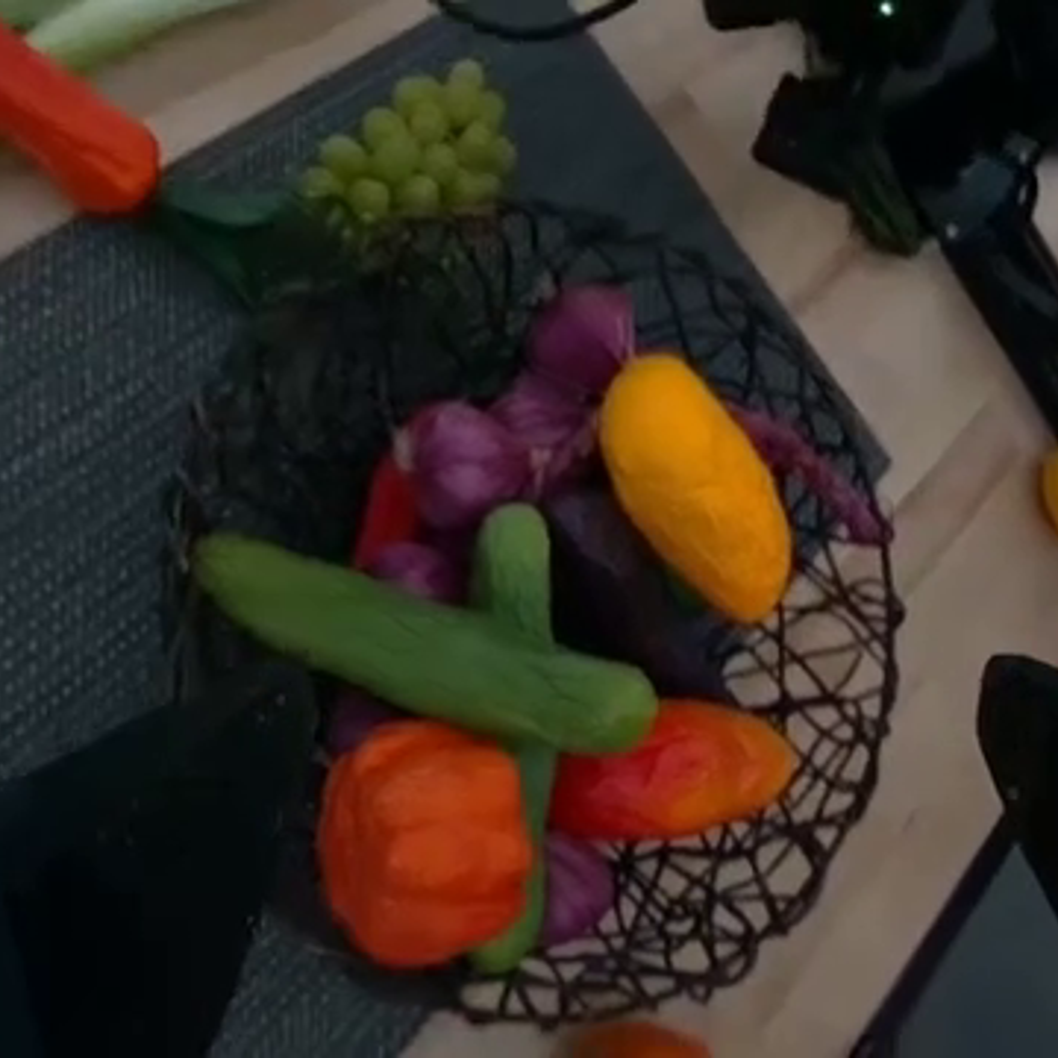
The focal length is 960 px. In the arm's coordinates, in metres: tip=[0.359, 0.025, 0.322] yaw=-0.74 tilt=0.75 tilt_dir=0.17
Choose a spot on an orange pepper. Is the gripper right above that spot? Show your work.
Orange pepper: at (427, 850)
Where the gripper would land: (205, 736)
Offset right in the picture ≈ 0.042 m
Offset up in the picture ≈ -0.034 m
Picture right, in the arm's axes = (cos(yaw), sin(yaw)) = (cos(-0.74), sin(-0.74)) = (0.738, -0.674)
Picture up, in the arm's axes = (-sin(yaw), cos(yaw)) = (0.674, 0.738)
Move = offset right × picture right + offset up × picture up = 0.042 × (0.738, -0.674) + (-0.034) × (0.674, 0.738) = (0.008, -0.053) m
Target = tip + move = (0.359, 0.025) + (0.008, -0.053) = (0.367, -0.028) m
Length of the move = √(0.008² + (-0.053)²) = 0.054 m
Lined up (within 0.02 m)? 0.054 ≥ 0.02, so no
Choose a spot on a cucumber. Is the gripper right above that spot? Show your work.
Cucumber: at (433, 656)
Where the gripper would land: (205, 736)
Offset right in the picture ≈ 0.050 m
Offset up in the picture ≈ 0.024 m
Picture right, in the arm's axes = (cos(yaw), sin(yaw)) = (cos(-0.74), sin(-0.74)) = (0.738, -0.674)
Picture up, in the arm's axes = (-sin(yaw), cos(yaw)) = (0.674, 0.738)
Move = offset right × picture right + offset up × picture up = 0.050 × (0.738, -0.674) + 0.024 × (0.674, 0.738) = (0.053, -0.016) m
Target = tip + move = (0.359, 0.025) + (0.053, -0.016) = (0.412, 0.009) m
Length of the move = √(0.053² + (-0.016)²) = 0.055 m
Lined up (within 0.02 m)? 0.055 ≥ 0.02, so no
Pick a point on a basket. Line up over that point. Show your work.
Basket: at (380, 339)
Where the gripper would land: (205, 736)
Offset right in the picture ≈ 0.049 m
Offset up in the picture ≈ 0.163 m
Picture right, in the arm's axes = (cos(yaw), sin(yaw)) = (cos(-0.74), sin(-0.74)) = (0.738, -0.674)
Picture up, in the arm's axes = (-sin(yaw), cos(yaw)) = (0.674, 0.738)
Move = offset right × picture right + offset up × picture up = 0.049 × (0.738, -0.674) + 0.163 × (0.674, 0.738) = (0.146, 0.087) m
Target = tip + move = (0.359, 0.025) + (0.146, 0.087) = (0.505, 0.112) m
Length of the move = √(0.146² + 0.087²) = 0.170 m
Already lined up (within 0.02 m)? 0.170 ≥ 0.02, so no
